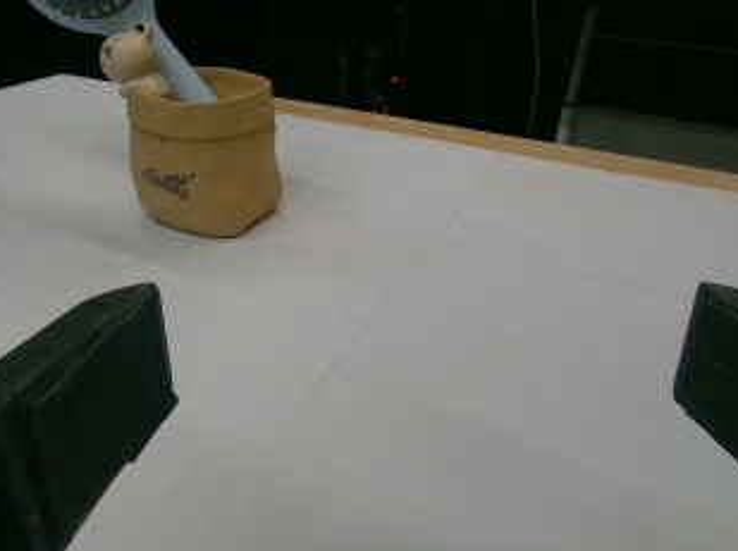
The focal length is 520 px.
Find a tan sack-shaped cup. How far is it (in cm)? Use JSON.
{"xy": [206, 172], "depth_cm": 26.9}
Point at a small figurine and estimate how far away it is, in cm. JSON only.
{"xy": [127, 60], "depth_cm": 25.4}
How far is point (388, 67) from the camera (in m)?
1.95
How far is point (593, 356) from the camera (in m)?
0.22
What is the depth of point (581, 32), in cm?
143.9
